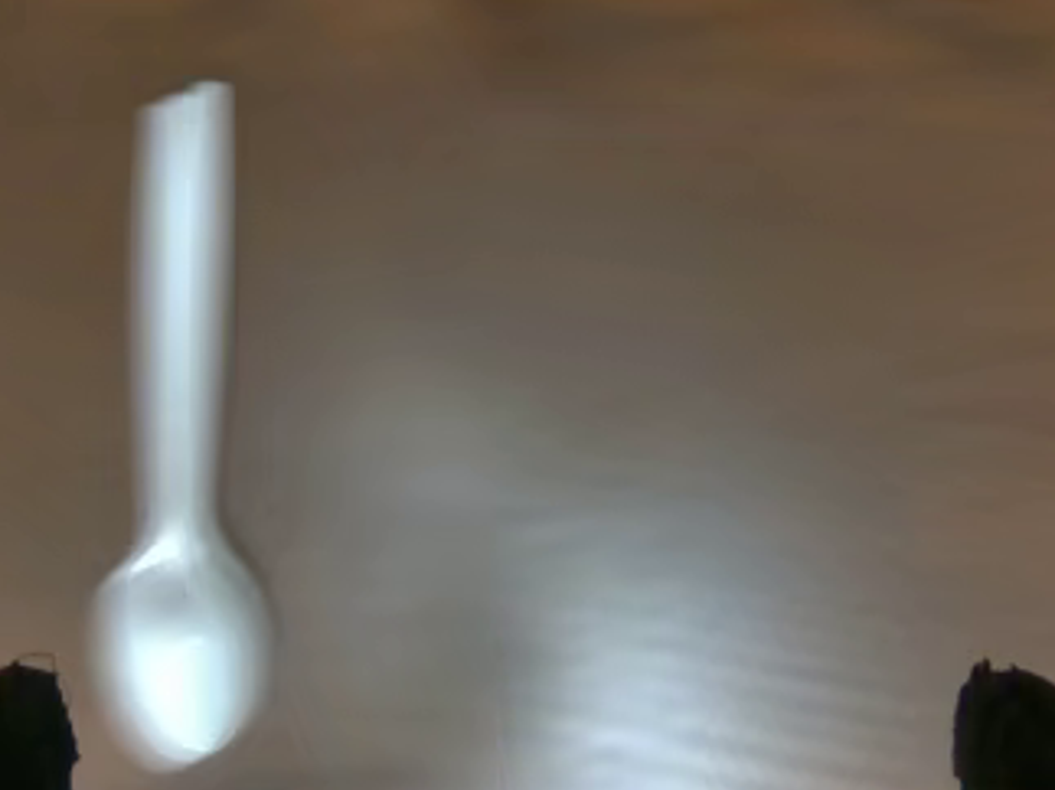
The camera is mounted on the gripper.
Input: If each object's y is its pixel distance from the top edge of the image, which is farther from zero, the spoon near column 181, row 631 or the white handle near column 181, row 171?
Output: the spoon
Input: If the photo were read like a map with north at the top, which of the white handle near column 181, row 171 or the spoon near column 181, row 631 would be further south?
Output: the spoon
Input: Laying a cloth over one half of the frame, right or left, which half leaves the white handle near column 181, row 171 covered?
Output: left
